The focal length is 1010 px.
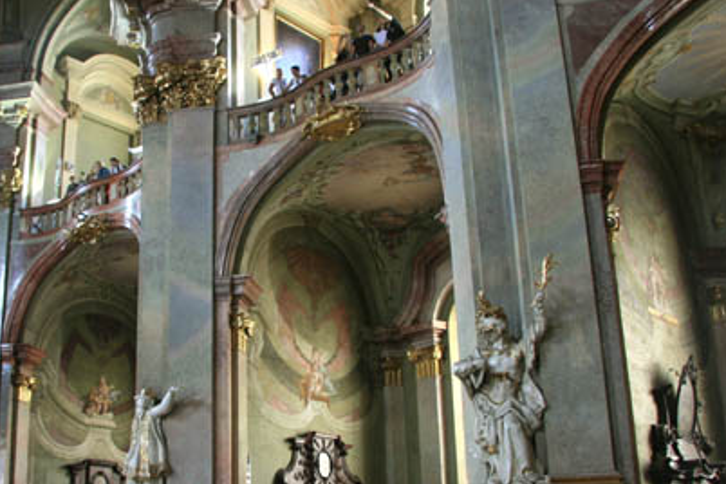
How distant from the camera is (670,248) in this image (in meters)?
14.4

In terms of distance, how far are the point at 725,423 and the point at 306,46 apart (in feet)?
32.9

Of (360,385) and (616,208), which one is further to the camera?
(360,385)

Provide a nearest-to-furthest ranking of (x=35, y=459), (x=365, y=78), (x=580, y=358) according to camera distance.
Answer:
1. (x=580, y=358)
2. (x=365, y=78)
3. (x=35, y=459)

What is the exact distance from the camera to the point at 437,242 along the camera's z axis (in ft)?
56.3

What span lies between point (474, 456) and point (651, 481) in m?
2.57

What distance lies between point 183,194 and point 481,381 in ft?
20.3

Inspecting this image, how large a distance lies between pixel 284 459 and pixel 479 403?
5.88 meters

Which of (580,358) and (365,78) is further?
(365,78)

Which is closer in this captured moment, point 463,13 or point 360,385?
point 463,13

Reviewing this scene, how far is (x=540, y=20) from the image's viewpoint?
38.4ft

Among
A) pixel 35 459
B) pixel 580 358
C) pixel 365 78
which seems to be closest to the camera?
pixel 580 358

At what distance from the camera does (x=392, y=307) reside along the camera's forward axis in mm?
17658

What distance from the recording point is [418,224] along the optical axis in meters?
17.4

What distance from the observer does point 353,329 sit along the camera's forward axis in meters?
17.6

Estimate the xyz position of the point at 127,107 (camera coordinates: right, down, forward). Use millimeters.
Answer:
(-5110, -2923, 21753)

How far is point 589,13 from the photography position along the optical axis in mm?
11688

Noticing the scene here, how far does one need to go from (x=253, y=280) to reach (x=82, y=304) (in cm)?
579

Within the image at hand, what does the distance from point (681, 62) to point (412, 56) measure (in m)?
3.29

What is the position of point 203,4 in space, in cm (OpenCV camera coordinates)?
(-252, -374, 1595)

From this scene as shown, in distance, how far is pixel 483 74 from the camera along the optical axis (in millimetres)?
11700

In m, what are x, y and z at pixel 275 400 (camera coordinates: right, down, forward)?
(-1.37, 2.47, 15.72)

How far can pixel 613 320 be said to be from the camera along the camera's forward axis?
10.6 m
